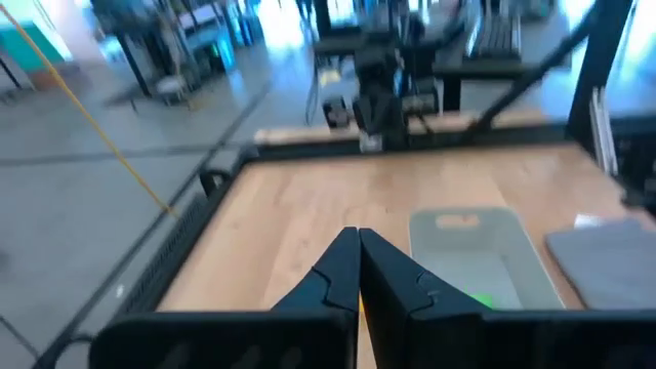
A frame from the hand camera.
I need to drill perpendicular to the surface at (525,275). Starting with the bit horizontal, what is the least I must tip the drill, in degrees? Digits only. 6
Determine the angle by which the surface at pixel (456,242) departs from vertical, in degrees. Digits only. 9
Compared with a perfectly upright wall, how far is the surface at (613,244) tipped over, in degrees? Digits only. 90
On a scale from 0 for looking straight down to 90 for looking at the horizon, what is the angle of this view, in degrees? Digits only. 54
